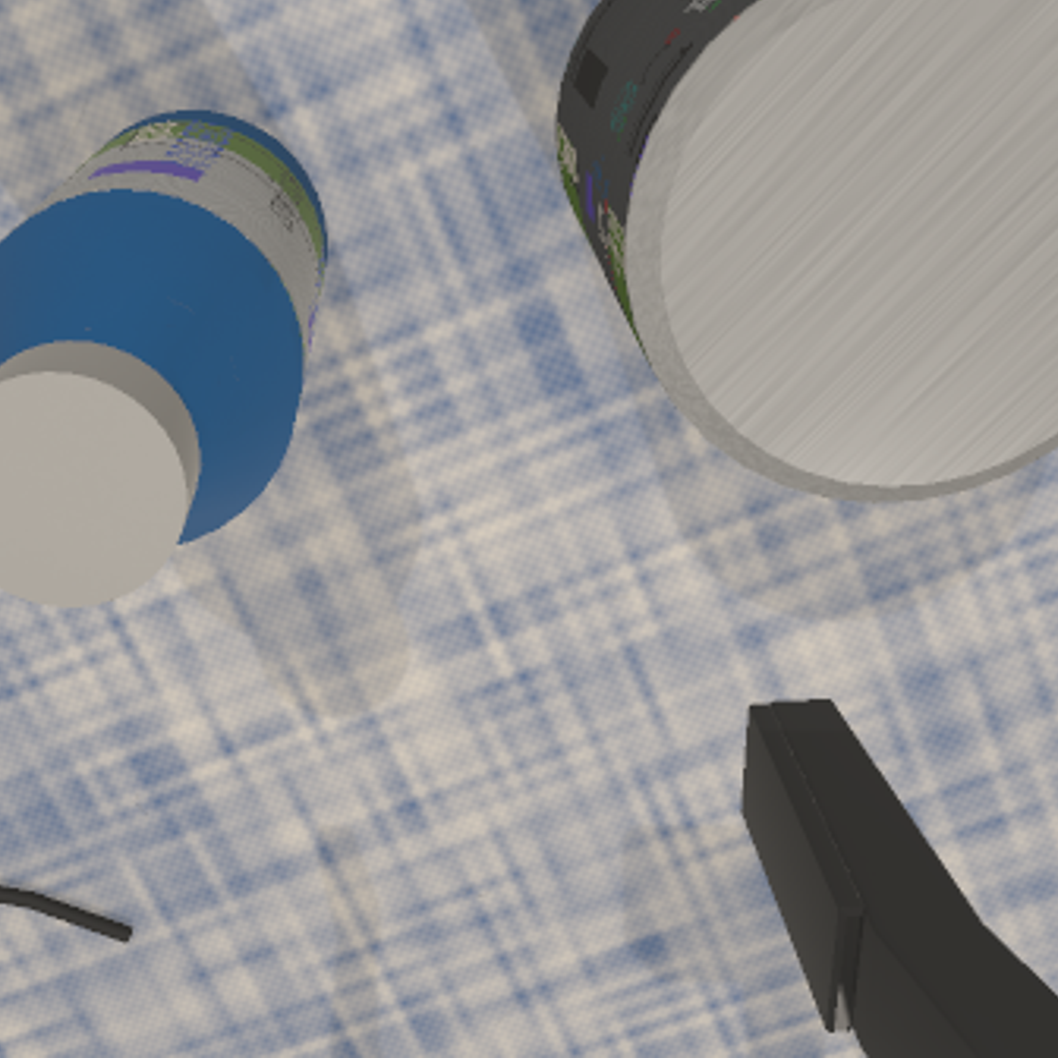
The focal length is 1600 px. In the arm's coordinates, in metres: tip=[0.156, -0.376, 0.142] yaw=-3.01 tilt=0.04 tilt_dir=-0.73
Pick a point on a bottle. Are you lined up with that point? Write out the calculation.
Bottle: pixel (130, 360)
Going straight down, the gripper lands at: (342, 228)
Error right in the picture ≈ -0.022 m
Error up in the picture ≈ 0.011 m (measured in the arm's xy plane; from this camera angle, the point appears below the landing spot)
Picture right, in the arm's axes = (cos(yaw), sin(yaw)) = (cos(-3.01), sin(-3.01)) = (-0.991, -0.131)
Picture up, in the arm's axes = (-sin(yaw), cos(yaw)) = (0.131, -0.991)
Move = error right × picture right + error up × picture up = -0.022 × (-0.991, -0.131) + 0.011 × (0.131, -0.991) = (0.023, -0.008) m
New position = tip + move = (0.156, -0.376) + (0.023, -0.008) = (0.179, -0.384) m
Length of the move = √(0.023² + (-0.008)²) = 0.024 m
Lined up (within 0.02 m)? 0.024 ≥ 0.02, so no
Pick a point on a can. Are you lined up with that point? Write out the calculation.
Can: pixel (880, 196)
Going straight down, the gripper lands at: (342, 228)
Error right in the picture ≈ 0.072 m
Error up in the picture ≈ 0.025 m
Picture right, in the arm's axes = (cos(yaw), sin(yaw)) = (cos(-3.01), sin(-3.01)) = (-0.991, -0.131)
Picture up, in the arm's axes = (-sin(yaw), cos(yaw)) = (0.131, -0.991)
Move = error right × picture right + error up × picture up = 0.072 × (-0.991, -0.131) + 0.025 × (0.131, -0.991) = (-0.068, -0.034) m
New position = tip + move = (0.156, -0.376) + (-0.068, -0.034) = (0.088, -0.410) m
Length of the move = √((-0.068)² + (-0.034)²) = 0.076 m
Lined up (within 0.02 m)? 0.076 ≥ 0.02, so no
